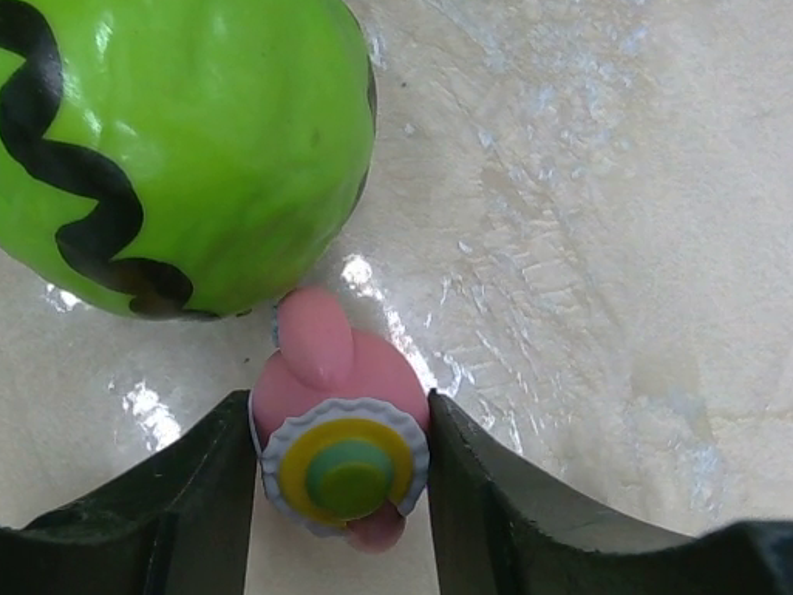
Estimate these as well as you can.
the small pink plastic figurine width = 3.9 cm
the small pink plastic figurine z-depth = 11.6 cm
